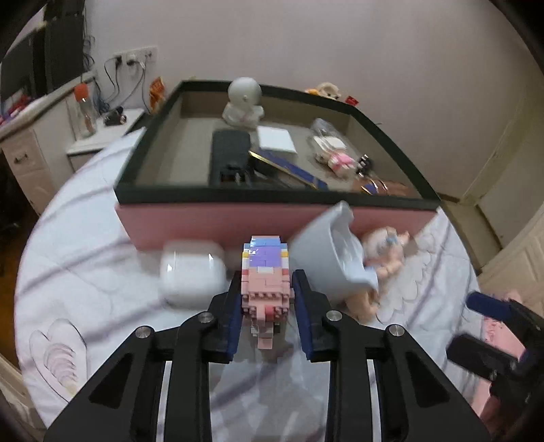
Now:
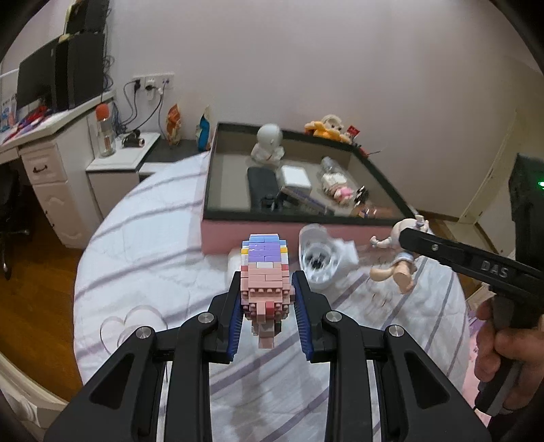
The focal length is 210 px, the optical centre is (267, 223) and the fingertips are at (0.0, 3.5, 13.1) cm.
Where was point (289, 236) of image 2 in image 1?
[259, 220]
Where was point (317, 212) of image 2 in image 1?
[304, 185]
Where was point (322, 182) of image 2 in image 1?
[313, 147]
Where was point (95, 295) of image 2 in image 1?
[24, 303]
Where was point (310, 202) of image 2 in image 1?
[294, 171]
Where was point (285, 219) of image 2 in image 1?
[253, 199]
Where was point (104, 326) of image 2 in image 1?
[32, 341]
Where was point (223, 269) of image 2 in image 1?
[155, 271]
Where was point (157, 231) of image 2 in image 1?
[88, 219]
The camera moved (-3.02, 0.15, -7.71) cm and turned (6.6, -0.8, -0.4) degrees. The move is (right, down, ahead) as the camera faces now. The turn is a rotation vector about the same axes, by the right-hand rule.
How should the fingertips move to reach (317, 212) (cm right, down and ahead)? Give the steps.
Match in image 1: (304, 185)
Lens distortion: too large to triangulate
Depth by eye ≈ 26.0 cm
Right of the camera ≈ 6.4 cm
Down from the camera ≈ -1.4 cm
From the fingertips = (right, down, depth) - fingertips = (6.4, -1.4, 26.0) - (0.0, 3.5, 13.1) = (6.4, -4.9, 12.9) cm
Would closing now pinch that exact spot? no
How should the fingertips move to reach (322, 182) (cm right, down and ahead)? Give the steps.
Match in image 1: (313, 147)
Lens distortion: small
Without the rotation = (313, 147) rotated by (-6.6, 0.8, 0.4) degrees = (315, 174)
Disparity in y = 174 - 182 = -8 px, too small to triangulate
Depth by eye ≈ 32.4 cm
Right of the camera ≈ 8.9 cm
Down from the camera ≈ -6.6 cm
From the fingertips = (right, down, depth) - fingertips = (8.9, -6.6, 32.4) - (0.0, 3.5, 13.1) = (8.9, -10.1, 19.3) cm
Would closing now pinch that exact spot? no
